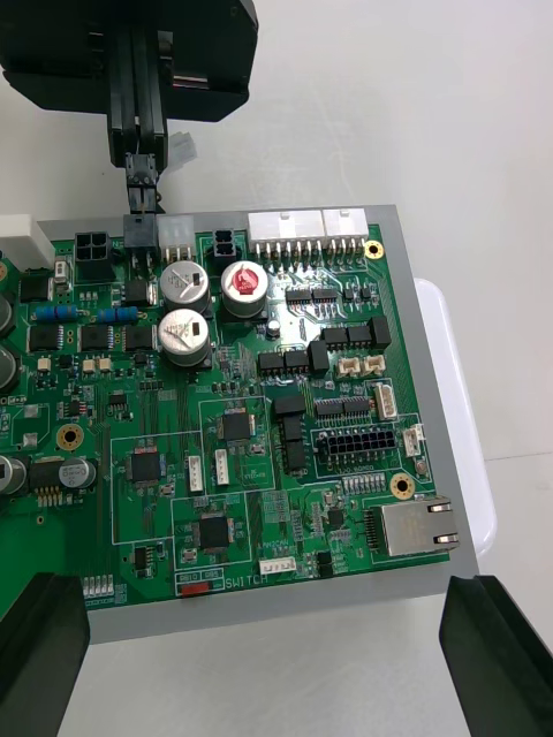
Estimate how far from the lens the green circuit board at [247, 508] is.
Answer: 15.9 centimetres
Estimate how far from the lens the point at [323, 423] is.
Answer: 16.9 centimetres
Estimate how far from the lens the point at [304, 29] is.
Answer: 45.2 centimetres
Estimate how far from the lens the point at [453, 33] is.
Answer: 47.1 centimetres
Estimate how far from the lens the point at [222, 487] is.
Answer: 16.0 centimetres
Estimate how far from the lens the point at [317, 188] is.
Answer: 39.3 centimetres
